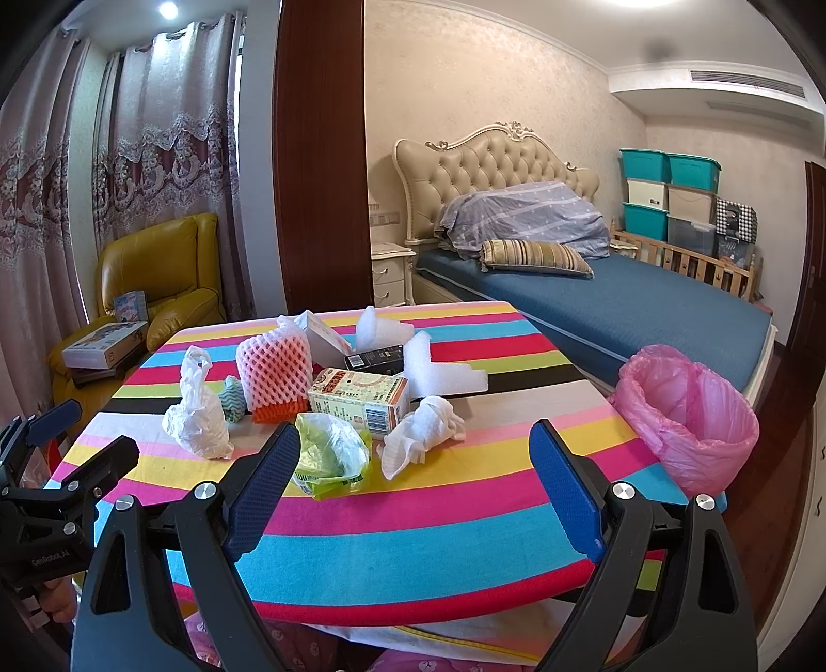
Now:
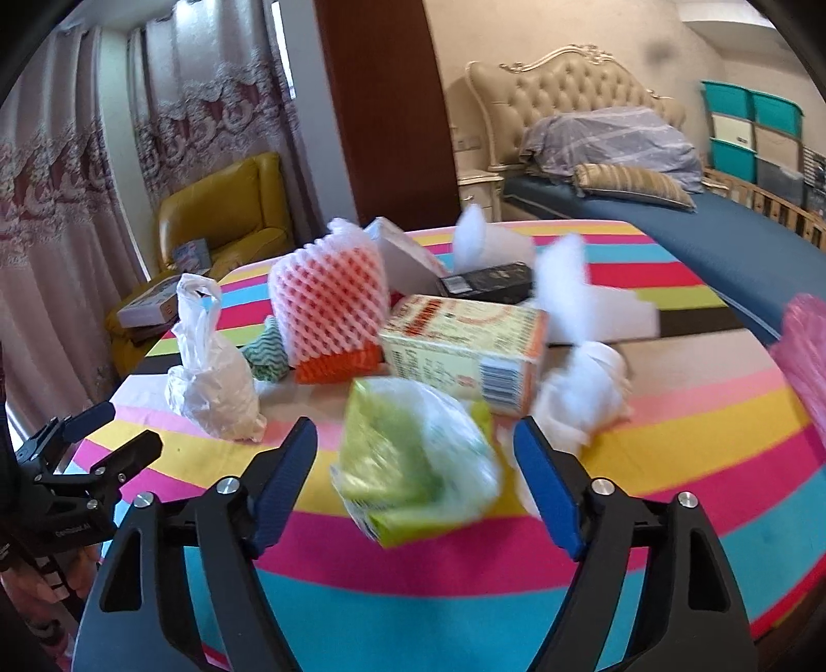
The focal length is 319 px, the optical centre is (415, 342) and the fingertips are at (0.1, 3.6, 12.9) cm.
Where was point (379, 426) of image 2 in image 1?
[310, 438]
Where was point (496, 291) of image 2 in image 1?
[380, 366]
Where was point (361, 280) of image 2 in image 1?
[296, 358]
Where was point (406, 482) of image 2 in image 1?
[325, 466]
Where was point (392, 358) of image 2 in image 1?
[314, 406]
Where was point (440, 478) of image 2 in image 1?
[342, 465]
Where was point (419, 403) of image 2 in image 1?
[328, 426]
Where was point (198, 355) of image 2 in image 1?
[195, 398]
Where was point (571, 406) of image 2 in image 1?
[416, 431]
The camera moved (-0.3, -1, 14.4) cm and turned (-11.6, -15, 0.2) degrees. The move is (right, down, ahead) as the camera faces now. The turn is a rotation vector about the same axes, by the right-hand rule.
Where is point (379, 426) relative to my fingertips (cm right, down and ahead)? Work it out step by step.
Same point in image 1: (310, 438)
Lens distortion: too large to triangulate
Depth by eye ≈ 14.2 cm
Right of the camera ≈ -1.7 cm
Down from the camera ≈ 3.9 cm
Offset = (right, down, depth) - fingertips = (-1.7, 3.9, 14.2) - (0.1, 3.6, 12.9) = (-1.8, 0.3, 1.3) cm
Between the fingers? maybe
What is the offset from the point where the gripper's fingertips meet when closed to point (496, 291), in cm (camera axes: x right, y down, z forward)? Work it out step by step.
Same point in image 1: (380, 366)
Lens distortion: small
Without the rotation = (380, 366) rotated by (11.6, 15, -0.2) degrees = (464, 301)
Disparity in x = 464 - 496 = -32 px
Pixels from centre = 464 - 415 = 49 px
Depth = (focal length · move right - pixels from centre · move ahead) / disparity = (319 · (-0.3) - 49 · 14.4) / (-32) = (-95.7 - 705.6) / (-32) = -801.3 / (-32) = 25.0 cm
Right of the camera ≈ 6.6 cm
Down from the camera ≈ -4.1 cm
Offset = (right, down, depth) - fingertips = (6.6, -4.1, 25.0) - (0.1, 3.6, 12.9) = (6.5, -7.7, 12.1) cm
Between the fingers? no
